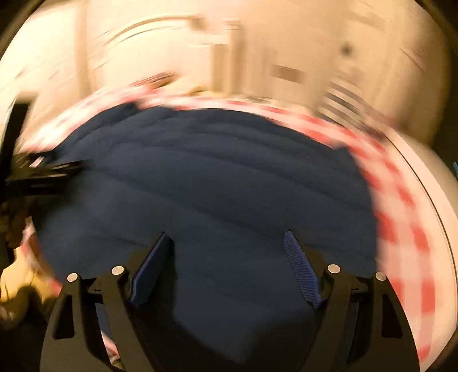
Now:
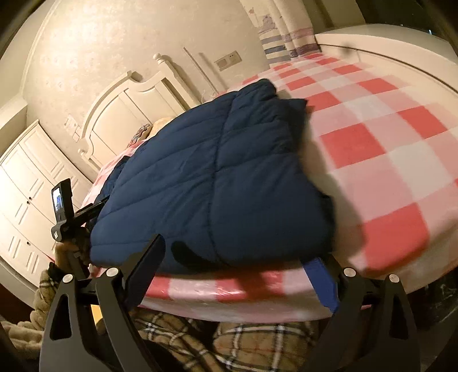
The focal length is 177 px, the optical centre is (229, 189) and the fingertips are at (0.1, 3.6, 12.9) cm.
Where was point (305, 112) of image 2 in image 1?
[377, 235]
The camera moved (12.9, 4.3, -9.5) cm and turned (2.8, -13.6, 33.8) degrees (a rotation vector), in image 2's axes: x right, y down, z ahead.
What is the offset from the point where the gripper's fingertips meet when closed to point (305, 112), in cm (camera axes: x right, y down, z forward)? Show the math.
In image 1: (377, 235)
Lens distortion: too large to triangulate
Depth by eye ≈ 20.4 cm
Right of the camera ≈ 10.1 cm
Down from the camera ≈ -10.3 cm
From the fingertips = (right, down, depth) - fingertips = (10.1, -10.3, 20.4) - (0.1, 3.6, 12.9) = (10.0, -13.9, 7.5) cm
Would closing now pinch that exact spot? no
